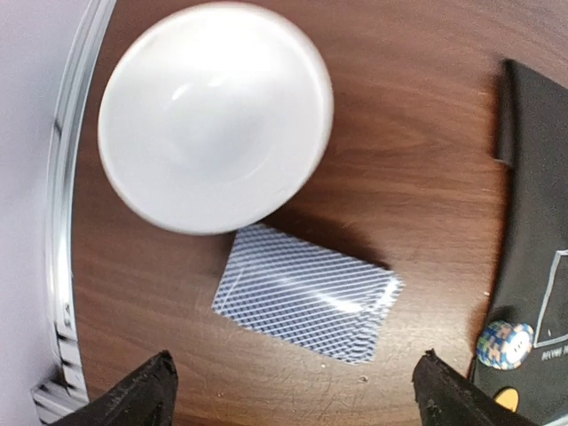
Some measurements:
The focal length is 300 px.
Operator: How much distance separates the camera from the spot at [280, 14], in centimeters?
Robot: 17.8 centimeters
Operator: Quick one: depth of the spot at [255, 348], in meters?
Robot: 0.199 meters
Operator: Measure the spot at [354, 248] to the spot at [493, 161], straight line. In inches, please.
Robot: 5.2 inches
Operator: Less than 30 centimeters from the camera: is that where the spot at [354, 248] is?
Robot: Yes
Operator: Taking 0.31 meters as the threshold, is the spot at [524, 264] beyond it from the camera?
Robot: No
